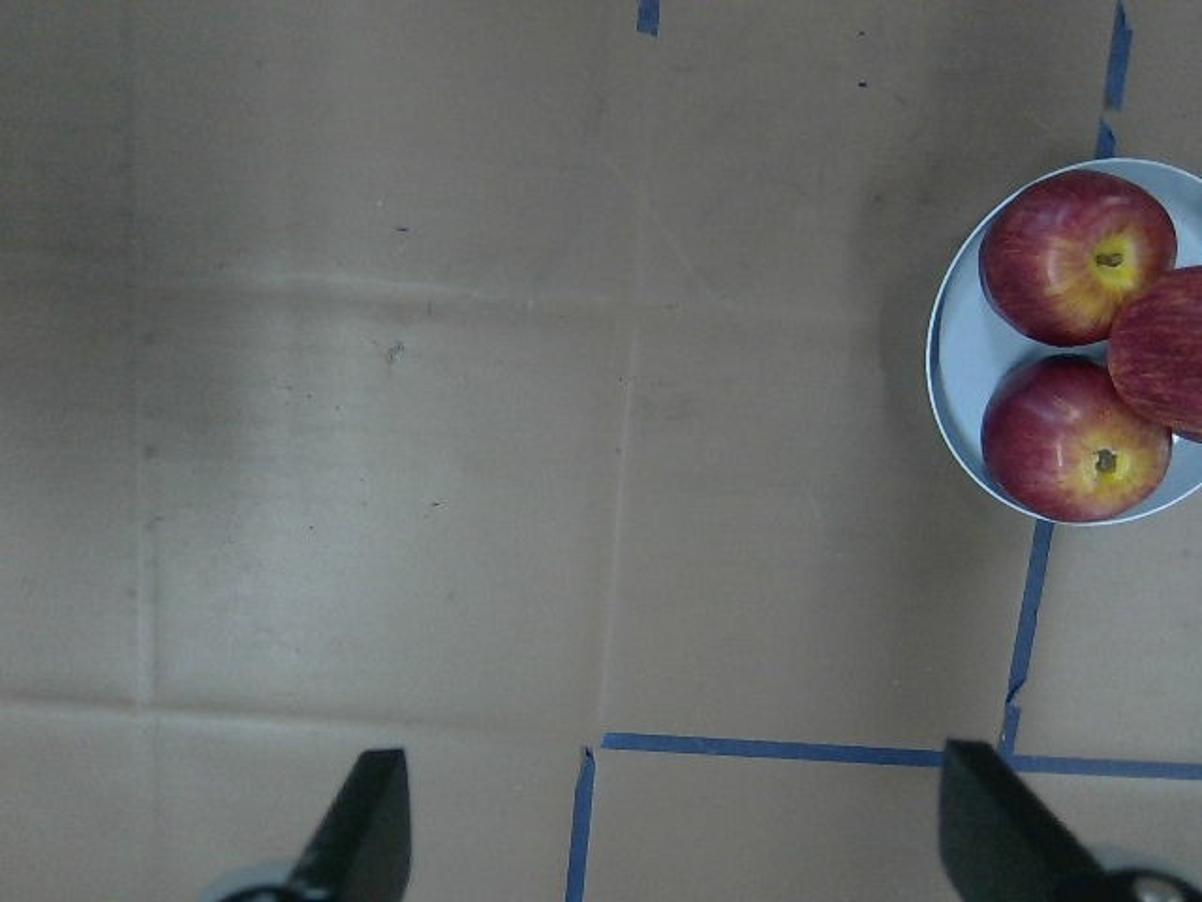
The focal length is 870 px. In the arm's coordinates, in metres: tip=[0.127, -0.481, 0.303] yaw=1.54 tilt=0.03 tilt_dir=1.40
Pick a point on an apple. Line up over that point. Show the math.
Apple: at (1082, 239)
Where the gripper would land: (613, 500)
Gap right in the picture ~ 0.203 m
Gap up in the picture ~ 0.120 m
Picture right, in the arm's axes = (cos(yaw), sin(yaw)) = (cos(1.54), sin(1.54)) = (0.031, 1.000)
Picture up, in the arm's axes = (-sin(yaw), cos(yaw)) = (-1.000, 0.031)
Move = gap right * picture right + gap up * picture up = 0.203 * (0.031, 1.000) + 0.120 * (-1.000, 0.031) = (-0.114, 0.207) m
Goal = tip + move = (0.127, -0.481) + (-0.114, 0.207) = (0.013, -0.274) m
Length of the move = sqrt((-0.114)**2 + 0.207**2) = 0.236 m
Lined up to begin with (within 0.02 m)? 0.236 >= 0.02, so no
